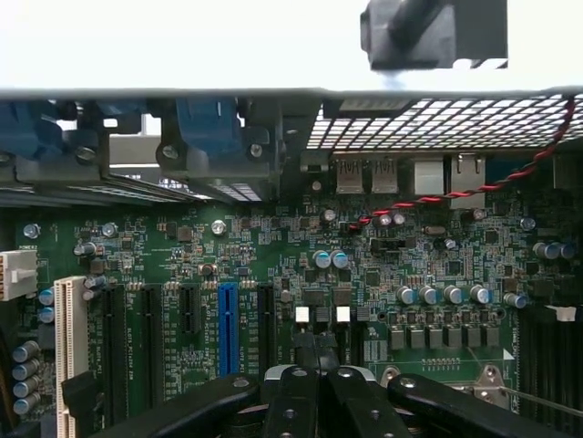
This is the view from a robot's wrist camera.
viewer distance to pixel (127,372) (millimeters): 193
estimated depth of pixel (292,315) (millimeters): 195
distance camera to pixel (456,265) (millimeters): 196
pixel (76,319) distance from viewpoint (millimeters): 182
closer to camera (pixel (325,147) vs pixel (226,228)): pixel (325,147)
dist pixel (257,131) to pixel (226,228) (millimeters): 117
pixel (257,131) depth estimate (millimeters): 84
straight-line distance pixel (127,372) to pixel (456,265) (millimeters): 189
